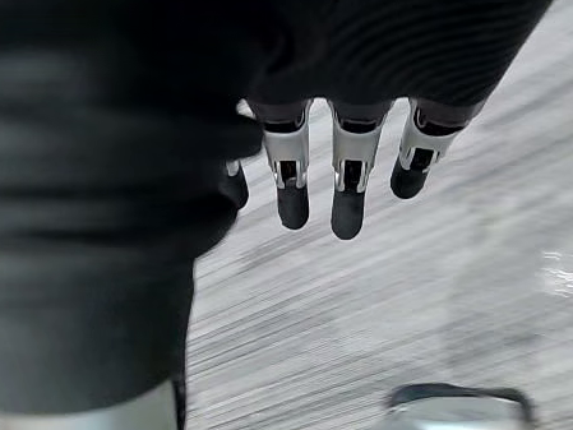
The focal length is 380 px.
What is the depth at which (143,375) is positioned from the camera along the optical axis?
5.9 cm

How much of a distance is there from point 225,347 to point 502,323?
0.45 meters

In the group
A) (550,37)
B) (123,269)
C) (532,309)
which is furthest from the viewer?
(550,37)

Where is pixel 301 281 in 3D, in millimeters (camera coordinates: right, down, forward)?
(25, 112, 633)

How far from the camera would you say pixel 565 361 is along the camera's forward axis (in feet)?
1.43

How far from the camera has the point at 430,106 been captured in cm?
10.3

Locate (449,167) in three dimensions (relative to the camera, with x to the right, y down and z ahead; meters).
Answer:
(0.241, -0.069, 0.555)

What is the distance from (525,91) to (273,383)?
0.58 m

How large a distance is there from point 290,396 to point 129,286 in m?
0.61

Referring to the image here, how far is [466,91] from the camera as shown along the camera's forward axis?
82 mm

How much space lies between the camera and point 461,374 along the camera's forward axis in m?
0.48

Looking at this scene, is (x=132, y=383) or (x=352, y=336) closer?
(x=132, y=383)

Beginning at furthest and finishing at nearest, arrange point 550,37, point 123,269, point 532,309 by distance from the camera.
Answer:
point 550,37 > point 532,309 > point 123,269

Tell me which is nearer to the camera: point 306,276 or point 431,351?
point 431,351

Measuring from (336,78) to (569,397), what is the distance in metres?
0.54

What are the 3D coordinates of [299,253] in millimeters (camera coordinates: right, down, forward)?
(22, 66, 647)

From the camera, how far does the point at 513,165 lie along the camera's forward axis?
1.689 ft

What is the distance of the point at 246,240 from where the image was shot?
70.6 centimetres

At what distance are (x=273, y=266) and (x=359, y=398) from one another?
0.26 metres

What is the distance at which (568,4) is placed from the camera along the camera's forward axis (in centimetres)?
53.7

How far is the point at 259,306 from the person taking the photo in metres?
0.66

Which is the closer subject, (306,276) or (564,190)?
(564,190)

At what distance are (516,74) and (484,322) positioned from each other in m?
0.36
